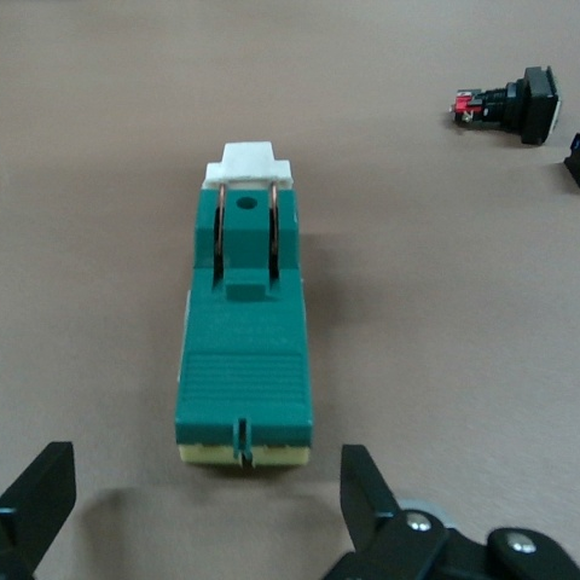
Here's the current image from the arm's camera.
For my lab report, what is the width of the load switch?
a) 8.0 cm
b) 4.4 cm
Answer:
b) 4.4 cm
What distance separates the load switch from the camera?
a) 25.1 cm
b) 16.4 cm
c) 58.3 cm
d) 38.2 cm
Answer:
b) 16.4 cm
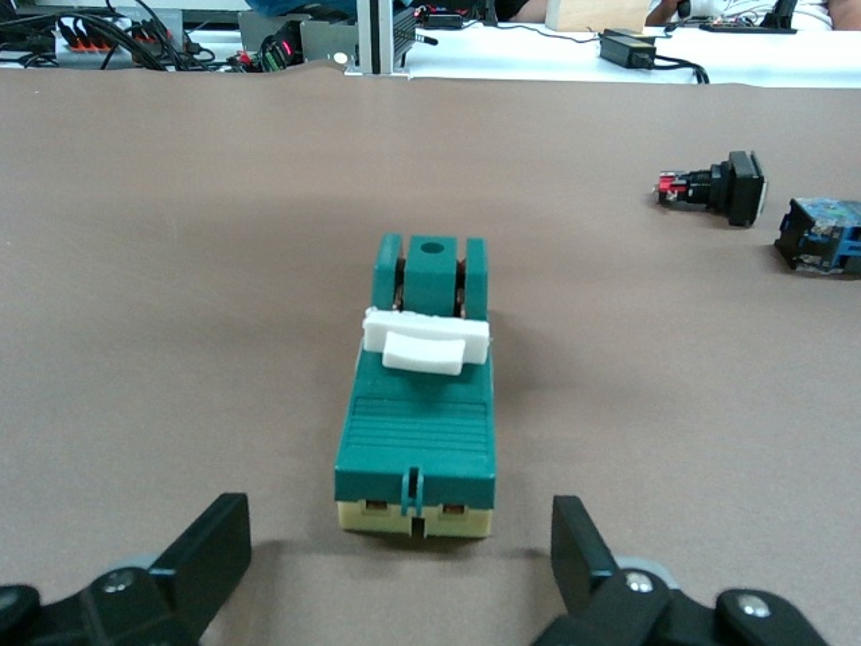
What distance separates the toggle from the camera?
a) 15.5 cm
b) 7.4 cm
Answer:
a) 15.5 cm
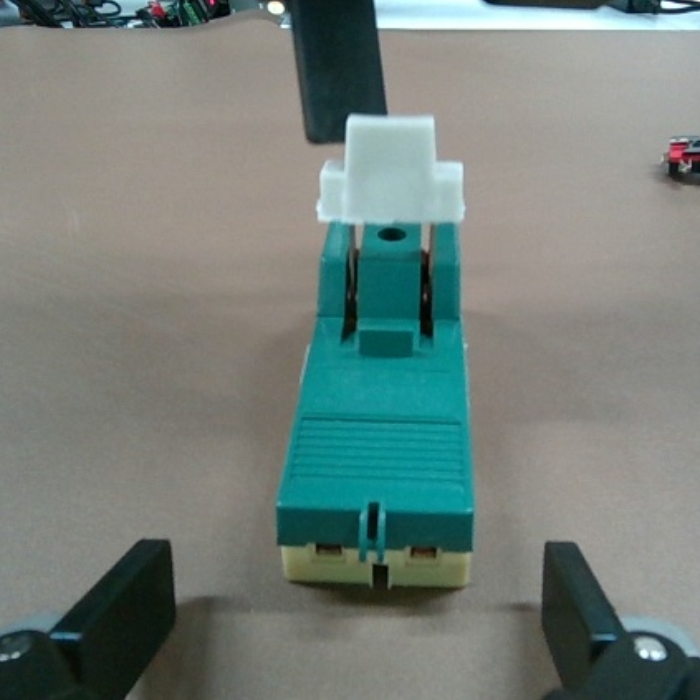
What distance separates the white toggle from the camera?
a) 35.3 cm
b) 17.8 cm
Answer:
b) 17.8 cm
